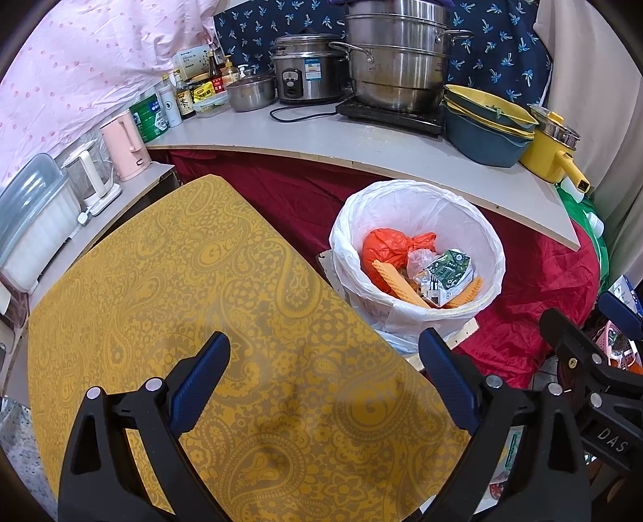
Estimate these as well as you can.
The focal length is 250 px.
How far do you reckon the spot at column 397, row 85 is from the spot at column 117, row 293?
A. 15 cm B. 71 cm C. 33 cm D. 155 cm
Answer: B. 71 cm
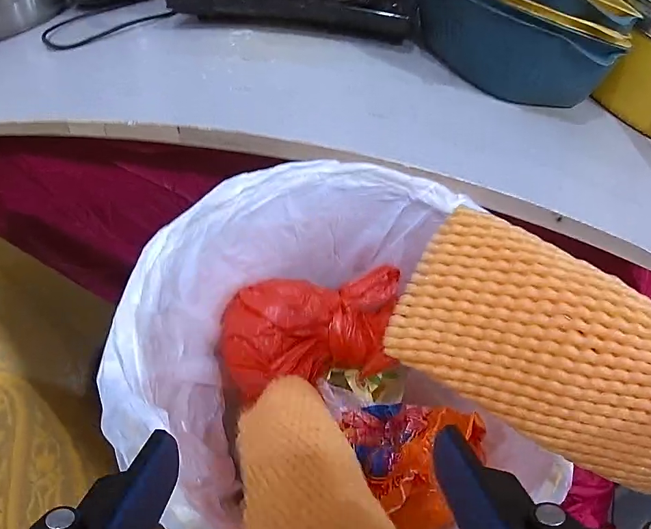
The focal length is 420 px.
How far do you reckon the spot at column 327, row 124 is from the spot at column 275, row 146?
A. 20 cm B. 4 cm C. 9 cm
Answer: B. 4 cm
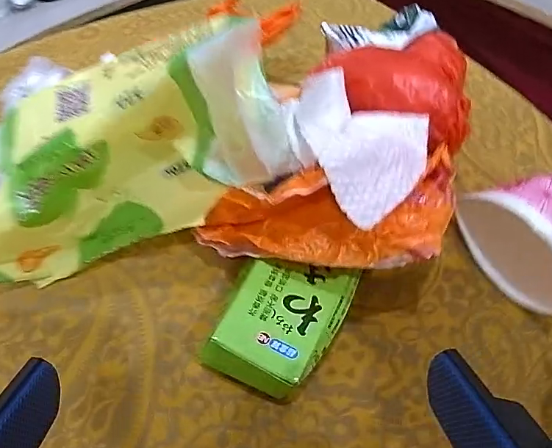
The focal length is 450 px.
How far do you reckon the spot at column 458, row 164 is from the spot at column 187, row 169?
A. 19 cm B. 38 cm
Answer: A. 19 cm
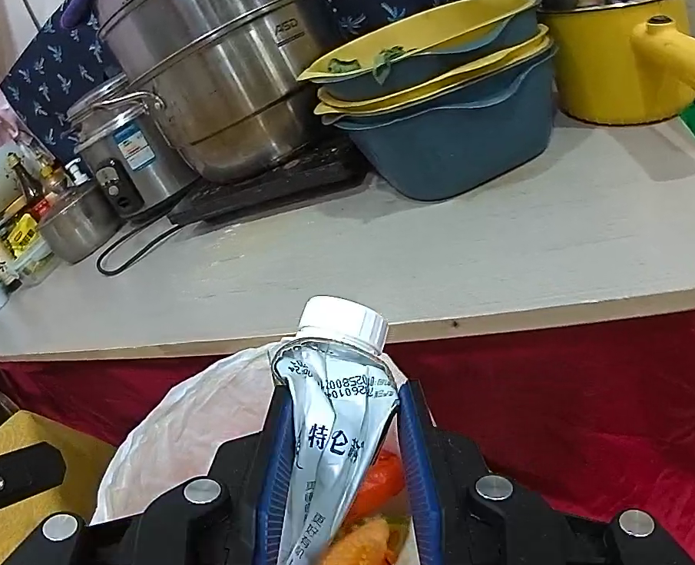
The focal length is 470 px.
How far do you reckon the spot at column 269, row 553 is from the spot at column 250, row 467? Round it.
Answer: 2 cm
